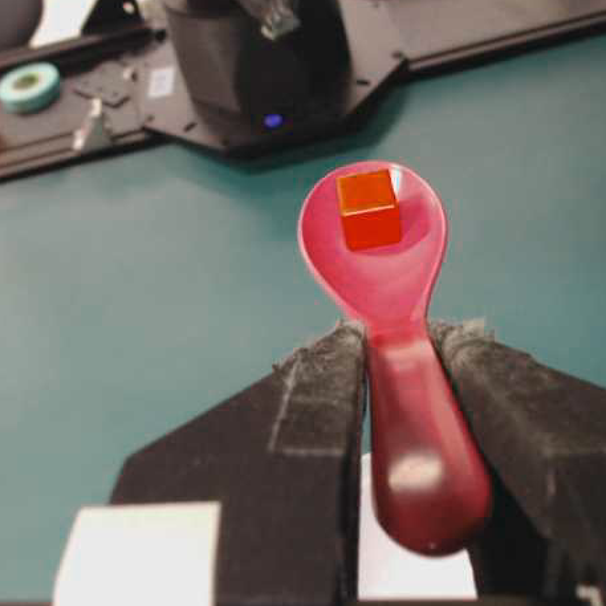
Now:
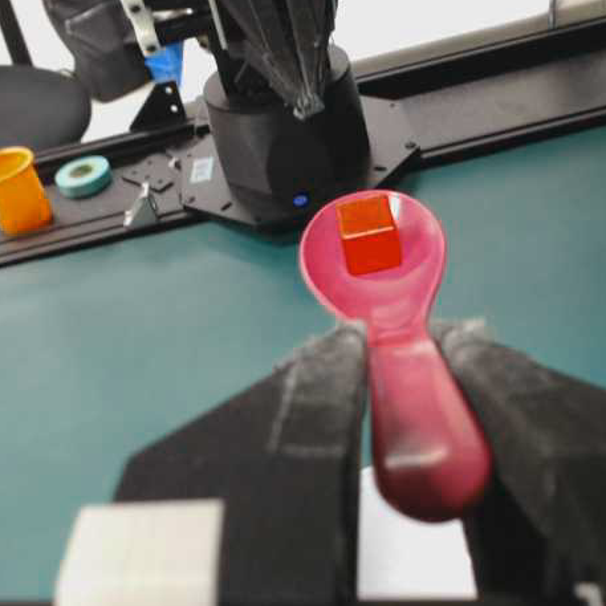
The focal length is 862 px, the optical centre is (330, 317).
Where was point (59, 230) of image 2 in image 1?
[3, 152]
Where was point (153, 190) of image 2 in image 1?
[107, 105]
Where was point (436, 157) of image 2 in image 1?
[426, 68]
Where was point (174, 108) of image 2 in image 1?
[128, 6]
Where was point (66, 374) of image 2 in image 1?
[15, 325]
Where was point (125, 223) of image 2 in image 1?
[75, 146]
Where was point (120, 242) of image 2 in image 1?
[71, 167]
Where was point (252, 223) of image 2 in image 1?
[219, 147]
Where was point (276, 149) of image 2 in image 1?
[245, 61]
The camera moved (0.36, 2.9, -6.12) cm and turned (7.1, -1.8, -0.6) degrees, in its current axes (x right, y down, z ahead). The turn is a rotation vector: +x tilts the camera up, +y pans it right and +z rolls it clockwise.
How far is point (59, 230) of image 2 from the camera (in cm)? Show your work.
Same point in image 1: (3, 152)
Lens distortion: small
Without the rotation = (3, 152) rotated by (-7.1, 1.8, 0.6) degrees = (40, 259)
Parallax in y = 259 - 230 = 29 px
Pixels from centre = 259 - 317 = -58 px
Depth = (focal length * move down - pixels from centre * move ahead) / parallax = (862 * 2.9 - (-58) * (-6.12)) / 29 = (2499.8 - 354.96) / 29 = 2144.84 / 29 = 74.0 cm
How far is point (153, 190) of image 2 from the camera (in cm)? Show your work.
Same point in image 1: (107, 105)
Lens distortion: small
Without the rotation = (107, 105) rotated by (-7.1, 1.8, 0.6) degrees = (142, 215)
Parallax in y = 215 - 190 = 25 px
Pixels from centre = 215 - 317 = -102 px
Depth = (focal length * move down - pixels from centre * move ahead) / parallax = (862 * 2.9 - (-102) * (-6.12)) / 25 = (2499.8 - 624.24) / 25 = 1875.56 / 25 = 75.0 cm
